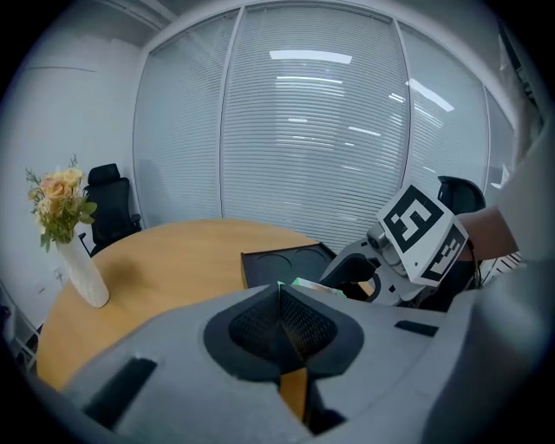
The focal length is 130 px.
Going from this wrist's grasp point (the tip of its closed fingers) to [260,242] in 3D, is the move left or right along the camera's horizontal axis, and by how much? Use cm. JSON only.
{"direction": "left", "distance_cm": 7.7}

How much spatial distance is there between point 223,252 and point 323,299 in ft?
1.366

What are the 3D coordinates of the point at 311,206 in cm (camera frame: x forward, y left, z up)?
(74.7, -19.5, 8.4)

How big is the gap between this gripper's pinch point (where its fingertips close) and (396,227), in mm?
126

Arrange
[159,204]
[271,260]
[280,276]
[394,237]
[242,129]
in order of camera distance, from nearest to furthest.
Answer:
1. [394,237]
2. [280,276]
3. [271,260]
4. [242,129]
5. [159,204]

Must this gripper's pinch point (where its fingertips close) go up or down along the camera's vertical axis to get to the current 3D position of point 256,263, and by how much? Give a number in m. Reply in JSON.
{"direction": "down", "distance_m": 0.045}

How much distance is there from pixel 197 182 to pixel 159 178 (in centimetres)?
44.8

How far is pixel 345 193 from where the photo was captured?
68.3 centimetres

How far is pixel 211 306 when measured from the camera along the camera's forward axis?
6.6cm

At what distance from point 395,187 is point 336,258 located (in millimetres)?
760

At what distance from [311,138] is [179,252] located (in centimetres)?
78.7

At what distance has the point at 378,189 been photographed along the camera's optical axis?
636mm

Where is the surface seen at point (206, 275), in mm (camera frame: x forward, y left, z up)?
(323, 198, -151)

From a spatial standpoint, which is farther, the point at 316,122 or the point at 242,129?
the point at 242,129

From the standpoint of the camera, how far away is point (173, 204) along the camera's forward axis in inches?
36.70

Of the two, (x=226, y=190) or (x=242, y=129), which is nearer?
(x=242, y=129)

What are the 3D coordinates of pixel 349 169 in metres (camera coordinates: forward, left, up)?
(0.632, -0.389, 0.281)

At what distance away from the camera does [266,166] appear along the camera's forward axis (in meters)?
0.707

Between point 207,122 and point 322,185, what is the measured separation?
0.808 meters

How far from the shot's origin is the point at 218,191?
80.9 cm

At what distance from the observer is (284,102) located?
0.559 m

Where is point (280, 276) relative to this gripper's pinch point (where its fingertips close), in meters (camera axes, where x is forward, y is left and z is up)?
(0.161, 0.003, -0.066)

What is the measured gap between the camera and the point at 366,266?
178 mm

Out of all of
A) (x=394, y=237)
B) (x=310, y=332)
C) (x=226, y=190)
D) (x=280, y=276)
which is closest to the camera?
(x=310, y=332)

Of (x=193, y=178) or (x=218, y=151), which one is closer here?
(x=218, y=151)

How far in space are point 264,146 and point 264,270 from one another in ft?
2.151

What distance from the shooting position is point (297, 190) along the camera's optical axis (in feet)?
2.390
